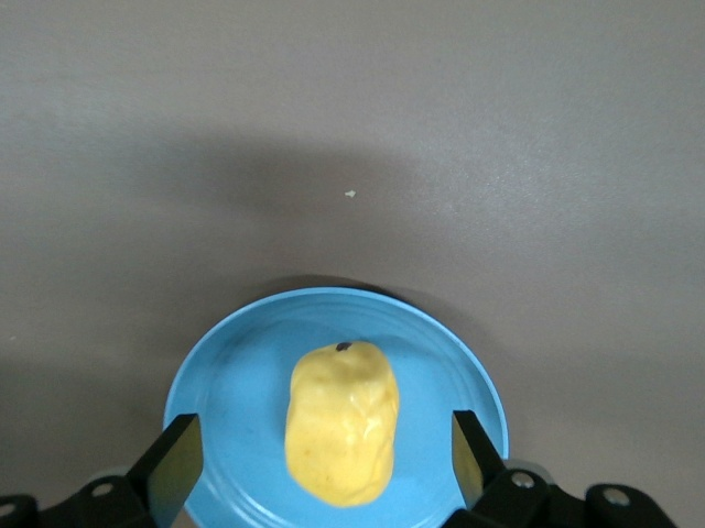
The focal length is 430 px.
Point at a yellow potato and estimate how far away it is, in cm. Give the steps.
Pixel: (343, 422)
Opposite edges: (333, 505), (350, 343)
Apparent size = sqrt((350 - 333)**2 + (505 - 343)**2) = 163 px
Physical size ~ 8.4 cm
Distance from the camera = focal length * physical size / apparent size = 430 * 8.4 / 163 = 22.2 cm
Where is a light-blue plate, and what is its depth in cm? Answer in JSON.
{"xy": [232, 375], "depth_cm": 26.0}
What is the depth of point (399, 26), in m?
0.22
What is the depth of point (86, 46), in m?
0.23
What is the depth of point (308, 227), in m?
0.25
